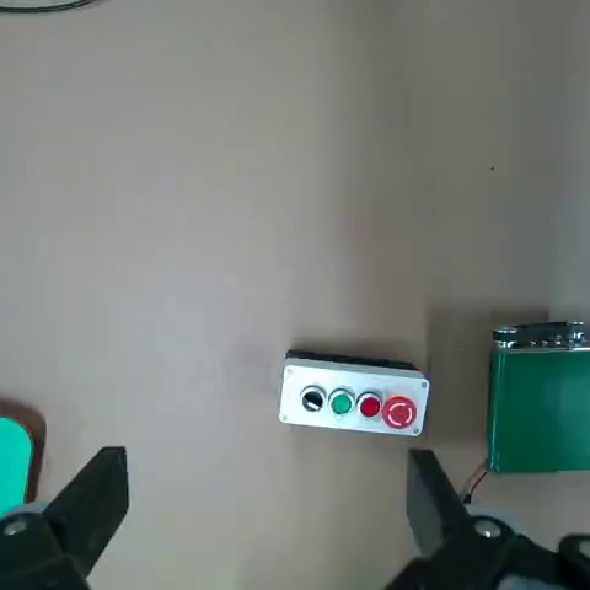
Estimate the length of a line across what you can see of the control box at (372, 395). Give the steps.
Actual span ≈ 17.0 cm
Opposite edges: (281, 386), (425, 401)
Span in the image = √((425 − 281)² + (401 − 386)²) = 145 px
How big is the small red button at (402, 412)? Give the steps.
Actual span ≈ 3.8 cm
Opposite edges: (382, 412), (416, 412)
Span in the image = 416 − 382 = 34 px
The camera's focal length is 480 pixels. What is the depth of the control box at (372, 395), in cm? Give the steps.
Distance from the camera = focal length × actual span ÷ span in the image = 480 × 17.0 ÷ 145 = 56.3 cm
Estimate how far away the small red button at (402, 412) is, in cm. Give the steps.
Distance from the camera = focal length × actual span ÷ span in the image = 480 × 3.8 ÷ 34 = 53.6 cm
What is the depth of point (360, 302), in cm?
60.6
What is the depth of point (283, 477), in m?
0.644
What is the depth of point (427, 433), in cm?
63.6
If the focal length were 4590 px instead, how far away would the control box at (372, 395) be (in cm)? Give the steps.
Distance from the camera = focal length × actual span ÷ span in the image = 4590 × 17.0 ÷ 145 = 538.1 cm
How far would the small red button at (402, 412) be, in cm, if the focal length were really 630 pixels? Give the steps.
Distance from the camera = focal length × actual span ÷ span in the image = 630 × 3.8 ÷ 34 = 70.4 cm
